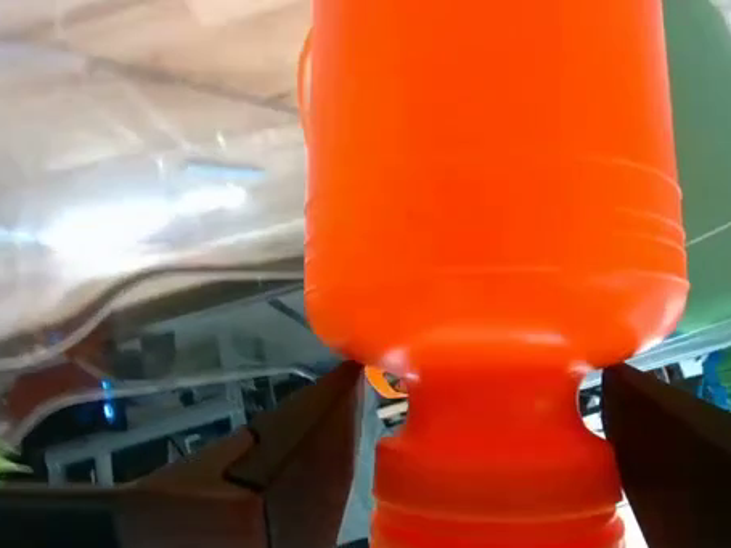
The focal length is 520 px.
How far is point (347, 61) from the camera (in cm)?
8.6
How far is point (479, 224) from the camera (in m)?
0.077
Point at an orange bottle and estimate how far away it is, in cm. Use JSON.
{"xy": [489, 227], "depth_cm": 7.7}
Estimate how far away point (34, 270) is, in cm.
29.8
